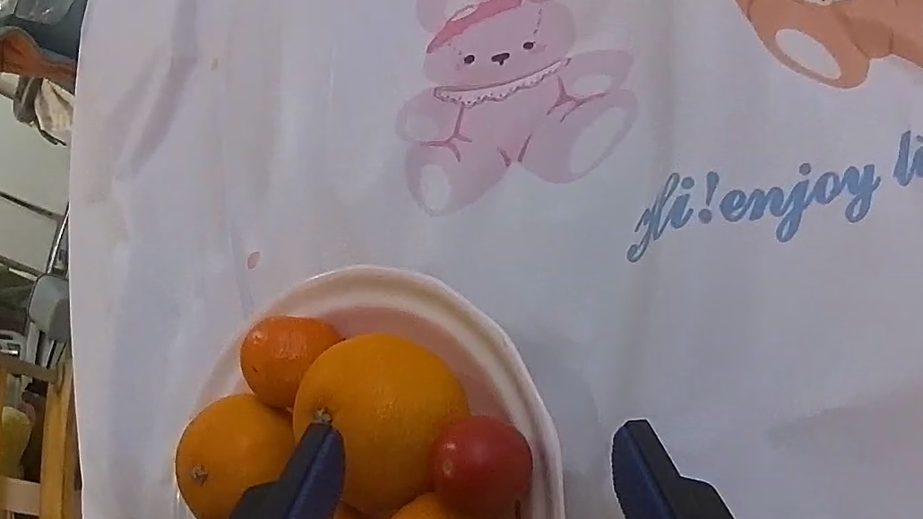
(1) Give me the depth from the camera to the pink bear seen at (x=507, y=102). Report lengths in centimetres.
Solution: Around 23.0cm.
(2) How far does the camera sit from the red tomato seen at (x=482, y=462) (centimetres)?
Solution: Around 15.1cm.
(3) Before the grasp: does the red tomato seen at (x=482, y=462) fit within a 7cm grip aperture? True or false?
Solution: True.
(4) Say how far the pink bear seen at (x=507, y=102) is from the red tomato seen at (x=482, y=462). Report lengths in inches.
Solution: Around 6.0in.
